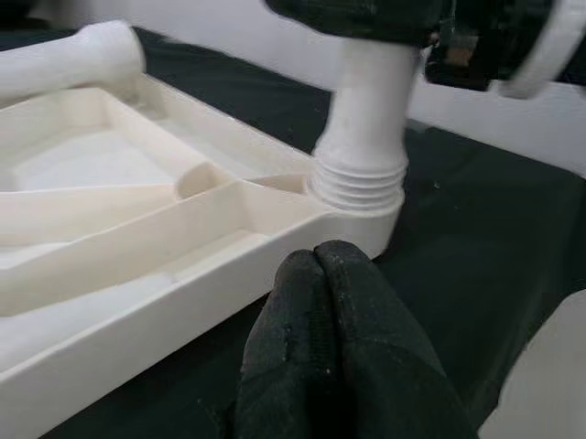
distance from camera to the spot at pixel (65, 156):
322 millimetres.
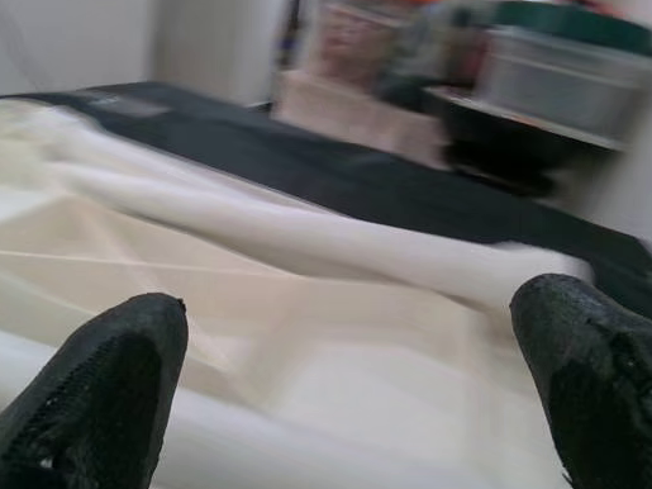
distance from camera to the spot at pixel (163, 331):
86 millimetres.
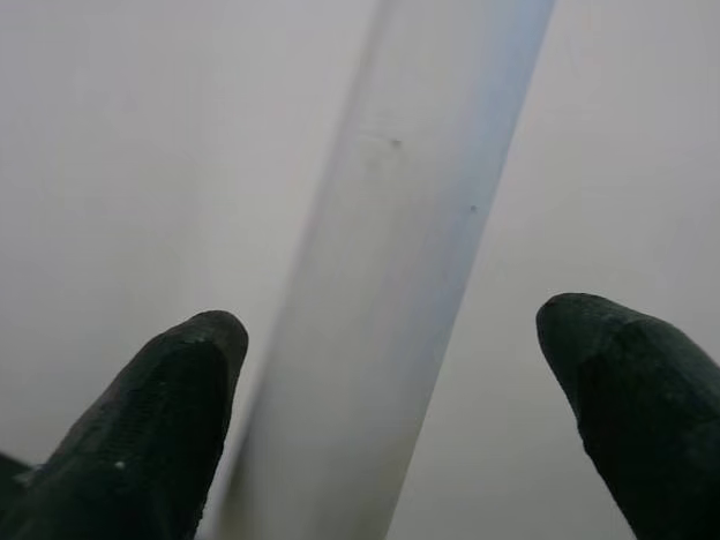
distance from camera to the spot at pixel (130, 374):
76 millimetres.
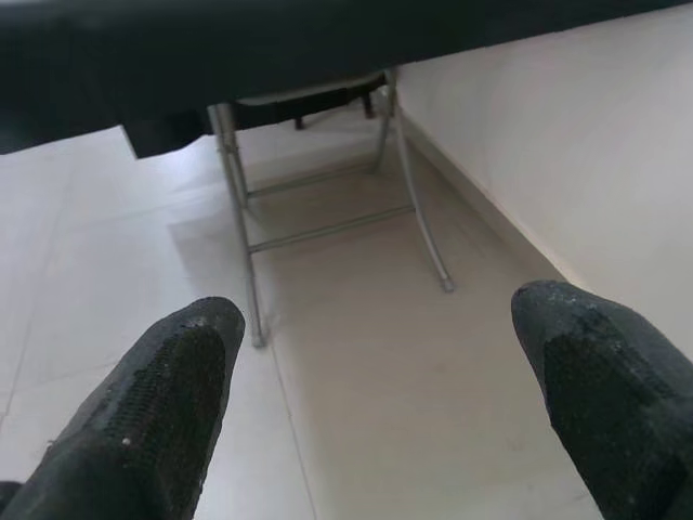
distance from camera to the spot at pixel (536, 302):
91 millimetres.
